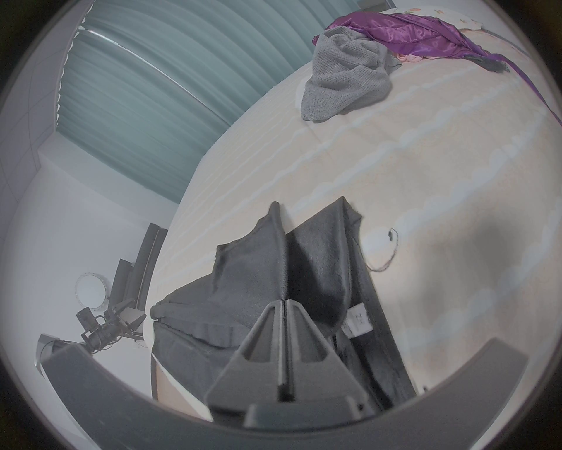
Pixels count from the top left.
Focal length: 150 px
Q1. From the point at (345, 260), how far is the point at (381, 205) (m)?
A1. 0.058 metres

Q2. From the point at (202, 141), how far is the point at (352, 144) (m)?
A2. 1.684 metres

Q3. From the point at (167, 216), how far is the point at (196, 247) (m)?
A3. 2.289 metres

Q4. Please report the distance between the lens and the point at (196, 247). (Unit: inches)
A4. 13.7 inches

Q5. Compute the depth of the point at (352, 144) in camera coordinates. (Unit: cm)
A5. 16.2 centimetres

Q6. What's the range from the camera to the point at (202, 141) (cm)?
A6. 134.8 centimetres

